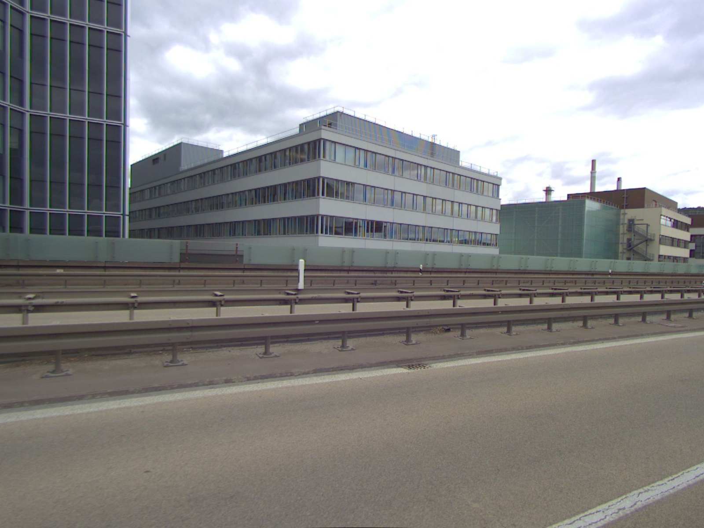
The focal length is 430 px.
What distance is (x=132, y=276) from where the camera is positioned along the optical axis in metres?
18.4

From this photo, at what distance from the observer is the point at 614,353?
24.8ft

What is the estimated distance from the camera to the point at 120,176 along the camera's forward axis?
42786 mm

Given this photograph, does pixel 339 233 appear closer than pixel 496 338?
No

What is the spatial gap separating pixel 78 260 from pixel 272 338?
49.6 feet

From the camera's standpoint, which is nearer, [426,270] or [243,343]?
[243,343]

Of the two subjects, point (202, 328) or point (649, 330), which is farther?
point (649, 330)

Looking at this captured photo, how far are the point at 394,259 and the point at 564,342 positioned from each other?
1807 cm

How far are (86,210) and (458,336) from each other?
4358cm

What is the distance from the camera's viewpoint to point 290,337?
753 cm

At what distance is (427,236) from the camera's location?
55.8 metres

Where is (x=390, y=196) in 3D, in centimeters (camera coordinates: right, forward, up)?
(451, 5079, 757)

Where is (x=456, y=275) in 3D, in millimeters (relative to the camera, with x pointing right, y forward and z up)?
(6624, 27194, -714)

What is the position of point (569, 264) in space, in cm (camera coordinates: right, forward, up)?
(1776, 3500, -1)

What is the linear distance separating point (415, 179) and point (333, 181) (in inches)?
517

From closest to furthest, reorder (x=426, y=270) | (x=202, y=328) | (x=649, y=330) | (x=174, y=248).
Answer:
(x=202, y=328) → (x=649, y=330) → (x=174, y=248) → (x=426, y=270)

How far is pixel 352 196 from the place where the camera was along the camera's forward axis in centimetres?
4671

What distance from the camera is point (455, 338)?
321 inches

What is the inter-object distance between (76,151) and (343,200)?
1009 inches

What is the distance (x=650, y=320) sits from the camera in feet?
37.5

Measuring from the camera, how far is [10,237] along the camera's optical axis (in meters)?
11.2

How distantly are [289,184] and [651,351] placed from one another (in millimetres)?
42747

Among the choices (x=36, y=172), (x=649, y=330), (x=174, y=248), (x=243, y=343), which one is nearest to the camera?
(x=243, y=343)
